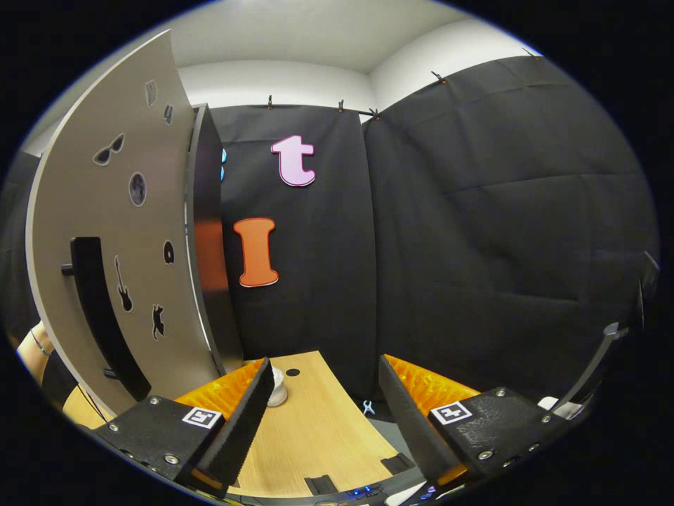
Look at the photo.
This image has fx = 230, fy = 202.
Depth-wise, of the wooden worktop at (x=321, y=429) and point (x=457, y=195), the nearer is the wooden worktop at (x=321, y=429).
Seen from the camera, of point (x=467, y=377) and point (x=309, y=138) the further one is point (x=309, y=138).
Between point (x=430, y=261) and point (x=149, y=150), the one lying at greater depth is point (x=430, y=261).
The Euclidean distance from point (x=149, y=150) to point (x=366, y=367) measures 0.43 meters.
The 3D distance between the wooden worktop at (x=321, y=429) and point (x=237, y=202) comes to 0.31 meters.
